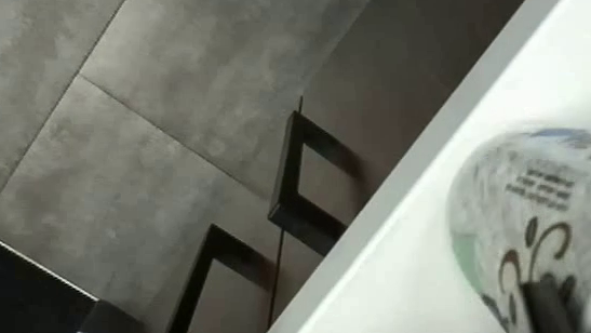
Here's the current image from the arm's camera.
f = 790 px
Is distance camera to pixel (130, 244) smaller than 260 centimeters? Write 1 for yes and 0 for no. 1
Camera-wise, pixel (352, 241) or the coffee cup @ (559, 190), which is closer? the coffee cup @ (559, 190)
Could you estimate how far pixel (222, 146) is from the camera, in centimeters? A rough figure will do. 114 centimeters
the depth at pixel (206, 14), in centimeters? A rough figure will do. 110 centimeters
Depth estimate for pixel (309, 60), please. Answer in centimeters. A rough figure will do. 111 centimeters
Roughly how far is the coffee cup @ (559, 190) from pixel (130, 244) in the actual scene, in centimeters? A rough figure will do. 104 centimeters
